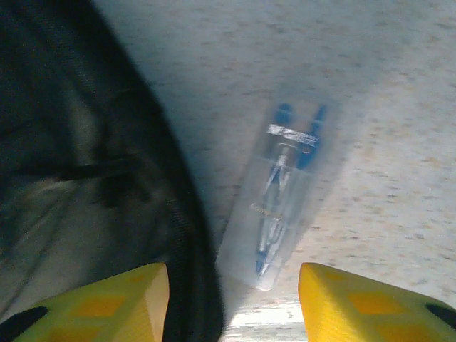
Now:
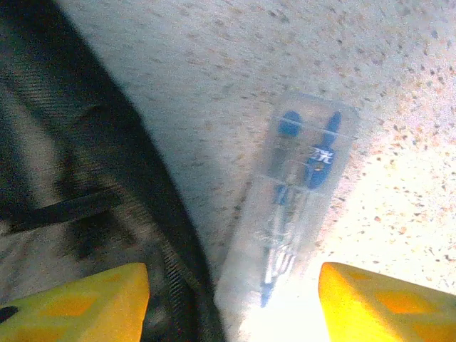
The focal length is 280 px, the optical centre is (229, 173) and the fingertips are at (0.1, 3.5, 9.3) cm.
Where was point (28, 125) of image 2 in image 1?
[78, 105]
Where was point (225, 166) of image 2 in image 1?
[228, 151]
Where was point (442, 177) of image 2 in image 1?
[413, 164]
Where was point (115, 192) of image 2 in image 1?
[137, 158]
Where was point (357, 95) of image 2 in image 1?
[340, 92]
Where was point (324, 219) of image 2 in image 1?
[311, 198]
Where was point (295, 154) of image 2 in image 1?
[286, 138]
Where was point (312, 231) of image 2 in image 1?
[301, 207]
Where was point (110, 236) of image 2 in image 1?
[131, 193]
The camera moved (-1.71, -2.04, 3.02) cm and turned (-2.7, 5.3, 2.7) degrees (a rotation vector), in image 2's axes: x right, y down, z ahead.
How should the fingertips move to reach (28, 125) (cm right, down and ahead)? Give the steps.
In image 1: (78, 105)
Lens distortion: small
Without the rotation = (78, 105) rotated by (2.7, -5.3, -2.7) degrees = (37, 95)
Shift in y = 95 - 125 = -30 px
Pixels from centre = 95 - 173 = -78 px
Depth = (focal length · move down - pixels from centre · move ahead) / shift = (280 · (-2.04) - (-78) · 3.02) / (-30) = (-571.2 - (-235.56)) / (-30) = -335.64 / (-30) = 11.2 cm
Right of the camera ≈ -8.2 cm
Down from the camera ≈ -2.0 cm
From the fingertips = (right, down, depth) - fingertips = (-8.2, -2.0, 11.2) - (0.1, 3.5, 9.3) = (-8.3, -5.5, 1.9) cm
Is that point where the fingertips would close? no
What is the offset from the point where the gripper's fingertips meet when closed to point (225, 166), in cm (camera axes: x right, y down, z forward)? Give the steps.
In image 1: (228, 151)
Lens distortion: small
Without the rotation = (228, 151) rotated by (2.7, -5.3, -2.7) degrees = (201, 138)
Shift in y = 138 - 166 = -28 px
Pixels from centre = 138 - 173 = -35 px
Depth = (focal length · move down - pixels from centre · move ahead) / shift = (280 · (-2.04) - (-35) · 3.02) / (-28) = (-571.2 - (-105.7)) / (-28) = -465.5 / (-28) = 16.6 cm
Right of the camera = (x - centre x) · depth / focal length = (225 - 229) · 16.6 / 280 = -0.2 cm
Down from the camera = (y - centre y) · depth / focal length = (166 - 173) · 16.6 / 280 = -0.4 cm
From the fingertips = (right, down, depth) - fingertips = (-0.2, -0.4, 16.6) - (0.1, 3.5, 9.3) = (-0.3, -3.9, 7.3) cm
Is that point where the fingertips would close? no
